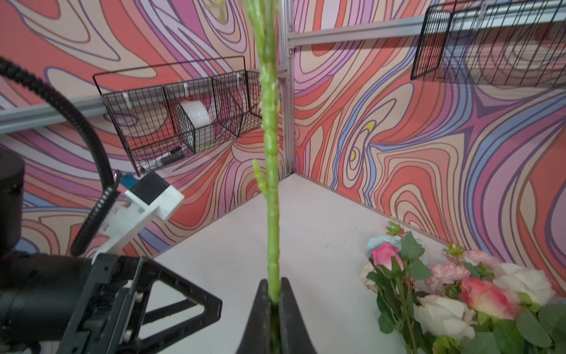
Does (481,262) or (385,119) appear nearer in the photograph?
(481,262)

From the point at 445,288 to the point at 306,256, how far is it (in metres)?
0.28

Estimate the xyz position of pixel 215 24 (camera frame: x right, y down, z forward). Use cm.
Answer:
(-15.2, -37.2, 52.0)

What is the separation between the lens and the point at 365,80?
55.5cm

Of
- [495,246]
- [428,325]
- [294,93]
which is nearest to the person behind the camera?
[428,325]

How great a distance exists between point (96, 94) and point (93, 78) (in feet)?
0.14

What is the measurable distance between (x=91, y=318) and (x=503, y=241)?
73.1 centimetres

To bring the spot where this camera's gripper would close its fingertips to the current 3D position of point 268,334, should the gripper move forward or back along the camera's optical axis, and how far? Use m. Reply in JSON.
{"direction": "back", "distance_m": 0.034}

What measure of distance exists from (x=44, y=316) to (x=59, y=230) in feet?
1.43

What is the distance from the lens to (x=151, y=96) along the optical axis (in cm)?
46.0

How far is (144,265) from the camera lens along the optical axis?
14.9 centimetres

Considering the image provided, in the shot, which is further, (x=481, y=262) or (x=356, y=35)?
(x=356, y=35)

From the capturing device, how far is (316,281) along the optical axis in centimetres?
45.2

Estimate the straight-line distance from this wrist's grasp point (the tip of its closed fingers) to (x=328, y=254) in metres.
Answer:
0.46

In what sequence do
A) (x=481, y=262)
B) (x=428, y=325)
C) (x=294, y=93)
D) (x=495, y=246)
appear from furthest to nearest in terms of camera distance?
(x=294, y=93)
(x=495, y=246)
(x=481, y=262)
(x=428, y=325)

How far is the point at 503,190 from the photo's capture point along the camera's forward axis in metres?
0.43

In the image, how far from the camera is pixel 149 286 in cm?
14.9

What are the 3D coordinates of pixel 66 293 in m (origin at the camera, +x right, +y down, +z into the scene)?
(-0.159, 0.083, 0.152)

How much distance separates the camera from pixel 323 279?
45.6 centimetres

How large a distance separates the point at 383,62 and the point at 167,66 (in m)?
0.54

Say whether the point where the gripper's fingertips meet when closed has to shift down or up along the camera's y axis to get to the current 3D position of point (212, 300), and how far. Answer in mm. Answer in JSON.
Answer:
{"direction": "down", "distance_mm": 50}

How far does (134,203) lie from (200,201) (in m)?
0.47

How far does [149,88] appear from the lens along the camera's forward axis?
0.46 m

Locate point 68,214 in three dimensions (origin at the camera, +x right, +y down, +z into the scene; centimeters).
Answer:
(-46.6, 8.0, 44.8)

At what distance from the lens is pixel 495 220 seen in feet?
1.49

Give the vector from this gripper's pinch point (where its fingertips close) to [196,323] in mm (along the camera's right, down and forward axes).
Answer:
(-63, 61, 66)
